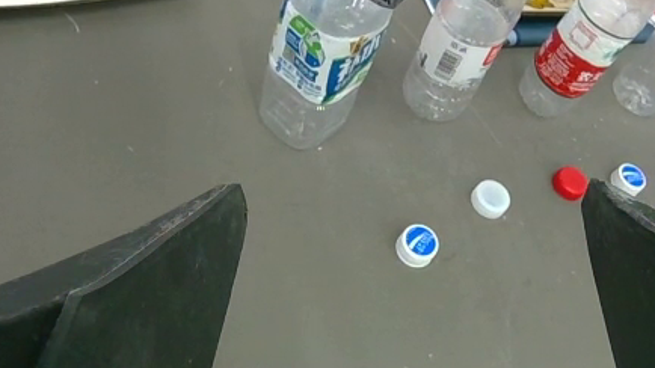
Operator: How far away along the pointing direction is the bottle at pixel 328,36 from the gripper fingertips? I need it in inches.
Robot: 8 inches.
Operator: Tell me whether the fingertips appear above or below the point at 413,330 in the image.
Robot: Above.
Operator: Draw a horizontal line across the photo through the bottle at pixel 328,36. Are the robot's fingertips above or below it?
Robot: Below.
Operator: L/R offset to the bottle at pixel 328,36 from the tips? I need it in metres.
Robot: Left: 0.05 metres.
